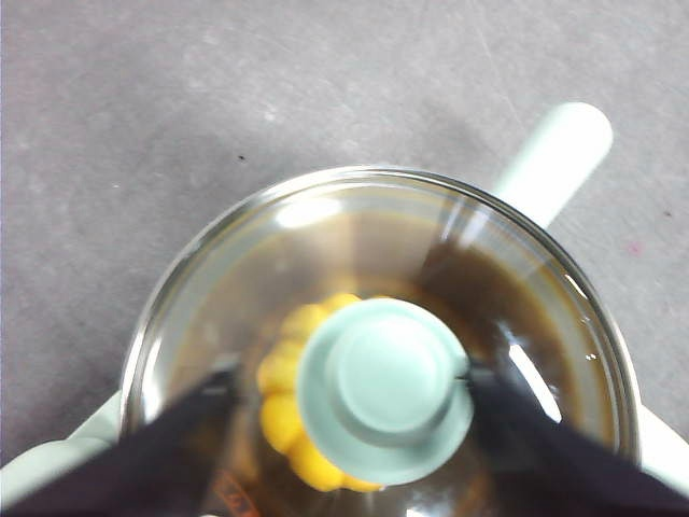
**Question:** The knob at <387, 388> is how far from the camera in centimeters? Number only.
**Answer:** 11.5

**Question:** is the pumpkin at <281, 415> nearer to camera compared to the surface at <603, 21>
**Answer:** yes

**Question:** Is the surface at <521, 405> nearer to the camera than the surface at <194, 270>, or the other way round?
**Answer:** surface at <521, 405>

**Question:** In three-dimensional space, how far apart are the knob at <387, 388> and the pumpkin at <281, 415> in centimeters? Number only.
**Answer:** 5.5

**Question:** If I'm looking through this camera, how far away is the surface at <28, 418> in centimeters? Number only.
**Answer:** 28.7

